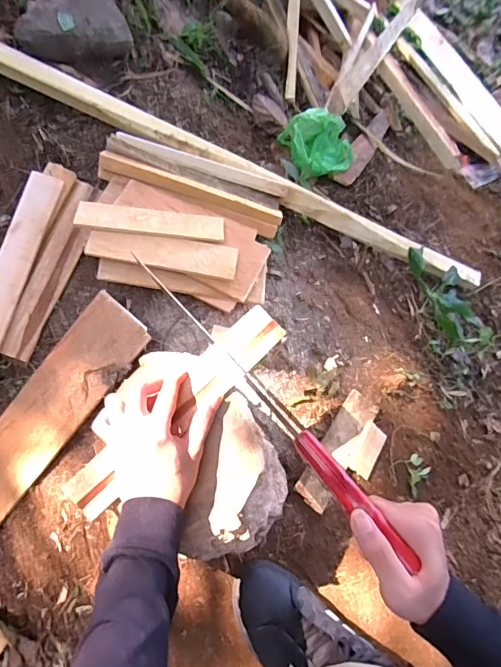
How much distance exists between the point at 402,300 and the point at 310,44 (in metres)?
0.745

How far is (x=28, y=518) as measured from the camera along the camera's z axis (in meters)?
0.607

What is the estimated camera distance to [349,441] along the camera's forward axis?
2.071 feet

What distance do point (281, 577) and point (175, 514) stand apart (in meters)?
0.239

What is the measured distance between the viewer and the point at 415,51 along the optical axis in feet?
4.310

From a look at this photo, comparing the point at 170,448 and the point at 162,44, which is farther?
the point at 162,44

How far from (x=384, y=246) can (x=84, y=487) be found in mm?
671

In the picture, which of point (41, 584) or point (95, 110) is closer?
point (41, 584)

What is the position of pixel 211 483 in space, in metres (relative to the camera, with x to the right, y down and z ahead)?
(-0.040, 0.156, 0.447)

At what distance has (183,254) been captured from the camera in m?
0.627

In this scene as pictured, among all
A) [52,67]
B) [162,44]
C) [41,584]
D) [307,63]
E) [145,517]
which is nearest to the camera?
[145,517]

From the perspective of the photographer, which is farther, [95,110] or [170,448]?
[95,110]

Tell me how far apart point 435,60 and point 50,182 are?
132.8 centimetres

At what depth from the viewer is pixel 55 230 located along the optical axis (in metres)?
0.650

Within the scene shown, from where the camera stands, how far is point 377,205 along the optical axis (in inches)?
37.20

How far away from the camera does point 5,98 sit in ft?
2.269

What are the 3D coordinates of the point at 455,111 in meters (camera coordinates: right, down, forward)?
(0.601, -0.651, 1.259)

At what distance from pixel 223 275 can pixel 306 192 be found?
0.919 feet

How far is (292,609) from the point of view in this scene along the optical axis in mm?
530

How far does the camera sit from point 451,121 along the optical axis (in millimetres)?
1236

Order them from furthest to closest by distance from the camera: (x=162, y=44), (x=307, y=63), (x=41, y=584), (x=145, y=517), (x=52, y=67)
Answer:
(x=307, y=63)
(x=162, y=44)
(x=52, y=67)
(x=41, y=584)
(x=145, y=517)

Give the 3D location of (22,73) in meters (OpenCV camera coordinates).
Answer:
(-0.363, -0.416, 0.685)

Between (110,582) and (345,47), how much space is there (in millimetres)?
1176
